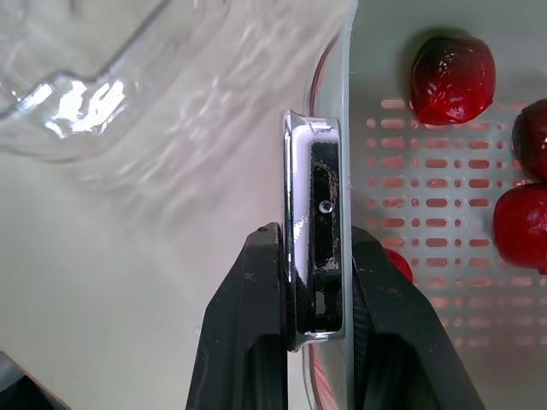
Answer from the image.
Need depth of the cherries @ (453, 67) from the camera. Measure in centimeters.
12.0 centimeters
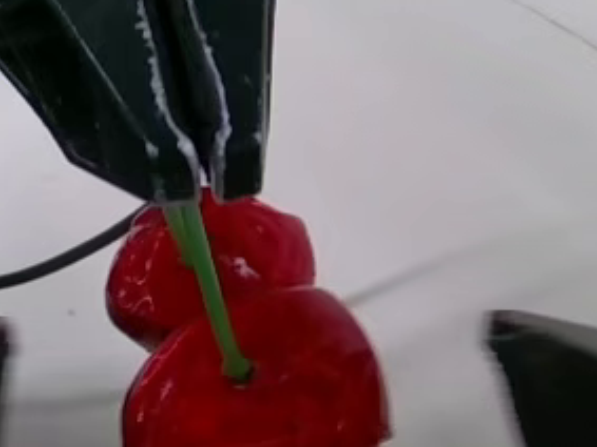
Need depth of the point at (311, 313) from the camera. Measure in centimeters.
9.5 centimeters
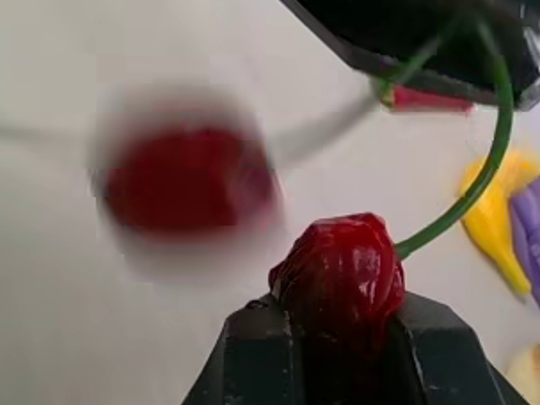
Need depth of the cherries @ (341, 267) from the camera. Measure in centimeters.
8.1 centimeters
